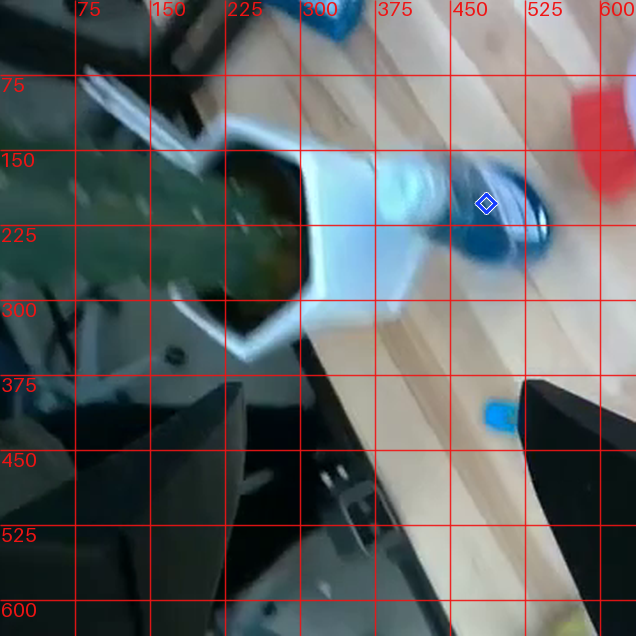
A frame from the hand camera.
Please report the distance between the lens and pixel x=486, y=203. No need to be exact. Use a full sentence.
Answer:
The camera sees pixel x=486, y=203 at a depth of 0.29 meters.
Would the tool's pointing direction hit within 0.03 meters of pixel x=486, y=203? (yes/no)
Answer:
no
